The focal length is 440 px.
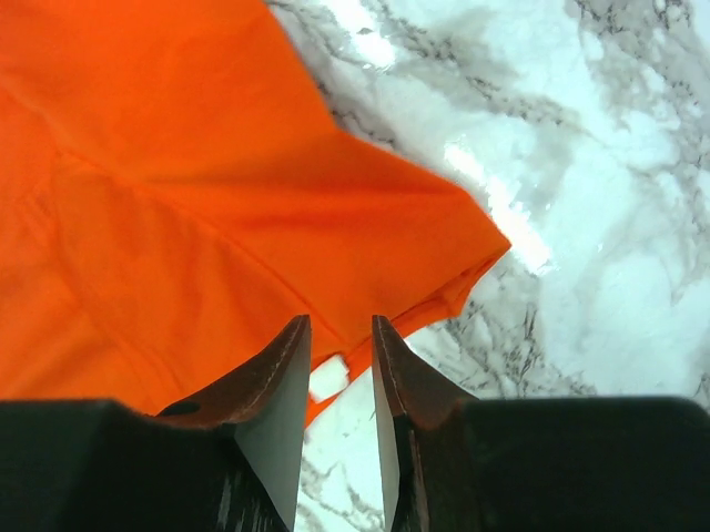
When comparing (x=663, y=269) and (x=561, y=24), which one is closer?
(x=561, y=24)

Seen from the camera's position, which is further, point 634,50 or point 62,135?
point 62,135

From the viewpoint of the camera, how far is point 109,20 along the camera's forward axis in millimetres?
203

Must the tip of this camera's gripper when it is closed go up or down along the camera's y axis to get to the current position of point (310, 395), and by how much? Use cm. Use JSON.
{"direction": "down", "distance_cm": 5.4}

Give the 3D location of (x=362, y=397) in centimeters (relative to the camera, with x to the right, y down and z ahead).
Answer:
(0.2, 7.5, 25.2)

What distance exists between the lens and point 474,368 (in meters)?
0.238

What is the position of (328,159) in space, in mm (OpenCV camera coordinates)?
(-13, -50, 200)

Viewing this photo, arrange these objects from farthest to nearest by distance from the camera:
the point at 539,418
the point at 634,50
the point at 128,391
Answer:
the point at 128,391
the point at 634,50
the point at 539,418

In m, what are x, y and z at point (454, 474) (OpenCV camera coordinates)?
(0.009, 0.019, 0.040)

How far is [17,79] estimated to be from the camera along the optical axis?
0.217m

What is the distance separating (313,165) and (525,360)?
0.493ft

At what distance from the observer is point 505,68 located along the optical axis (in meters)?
0.193

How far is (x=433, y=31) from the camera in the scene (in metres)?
0.192

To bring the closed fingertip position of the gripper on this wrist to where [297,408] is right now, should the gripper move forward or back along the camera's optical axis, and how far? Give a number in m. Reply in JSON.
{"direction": "back", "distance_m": 0.033}

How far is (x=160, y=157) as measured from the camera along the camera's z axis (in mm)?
209

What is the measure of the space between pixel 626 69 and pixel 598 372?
14.9cm

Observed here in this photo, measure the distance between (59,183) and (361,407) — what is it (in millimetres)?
202

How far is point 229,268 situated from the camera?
0.738 feet

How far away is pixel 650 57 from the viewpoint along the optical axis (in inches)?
7.26

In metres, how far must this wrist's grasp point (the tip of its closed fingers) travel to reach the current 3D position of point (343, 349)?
0.081

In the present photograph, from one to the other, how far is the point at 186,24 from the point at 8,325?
20.4cm

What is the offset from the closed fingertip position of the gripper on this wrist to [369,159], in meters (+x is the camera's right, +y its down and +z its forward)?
(0.011, -0.069, 0.047)

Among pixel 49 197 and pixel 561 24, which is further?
pixel 49 197

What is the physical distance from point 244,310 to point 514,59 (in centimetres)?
17.8

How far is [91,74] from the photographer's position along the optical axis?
21.0 centimetres

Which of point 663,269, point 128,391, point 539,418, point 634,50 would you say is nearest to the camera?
point 539,418

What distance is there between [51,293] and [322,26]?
209mm
